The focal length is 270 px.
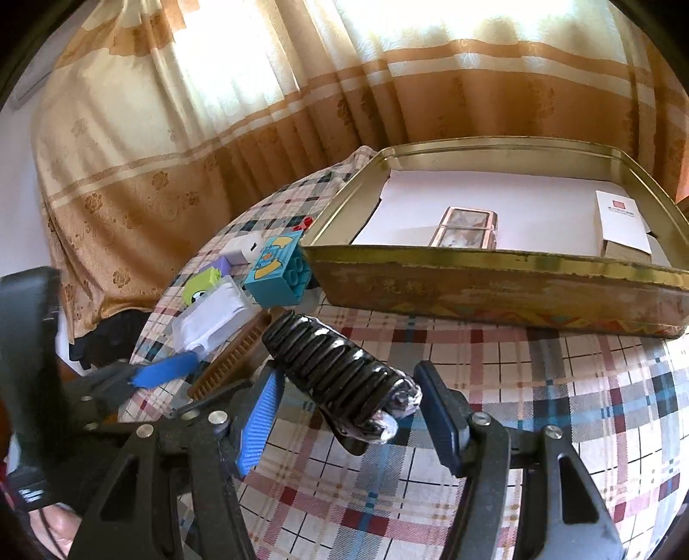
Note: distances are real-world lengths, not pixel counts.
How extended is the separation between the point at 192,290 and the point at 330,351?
20.2 centimetres

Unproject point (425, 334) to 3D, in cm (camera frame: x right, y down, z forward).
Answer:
(4.7, 2.2, 15.3)

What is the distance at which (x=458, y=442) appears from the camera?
65mm

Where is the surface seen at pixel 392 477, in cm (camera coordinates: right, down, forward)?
(2.1, 8.4, 10.1)

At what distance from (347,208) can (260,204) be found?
0.234 metres

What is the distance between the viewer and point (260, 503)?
0.104 metres

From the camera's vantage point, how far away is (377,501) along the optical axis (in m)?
0.094

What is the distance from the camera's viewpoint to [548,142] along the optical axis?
179 millimetres

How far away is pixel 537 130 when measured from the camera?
327 mm

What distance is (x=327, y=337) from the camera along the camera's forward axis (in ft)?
0.349

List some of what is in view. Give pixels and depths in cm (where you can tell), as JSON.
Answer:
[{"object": "white card box", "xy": [624, 224]}, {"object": "gold tin", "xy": [495, 293], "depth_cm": 12.1}, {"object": "small pinkish box", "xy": [465, 231], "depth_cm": 16.4}]

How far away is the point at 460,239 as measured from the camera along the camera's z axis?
159 millimetres

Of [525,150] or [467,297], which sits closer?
[467,297]

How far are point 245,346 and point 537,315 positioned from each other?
188 mm

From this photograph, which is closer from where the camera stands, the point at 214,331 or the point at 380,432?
the point at 380,432

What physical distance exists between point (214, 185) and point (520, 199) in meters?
1.272

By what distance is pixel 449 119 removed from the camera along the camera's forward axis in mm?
452
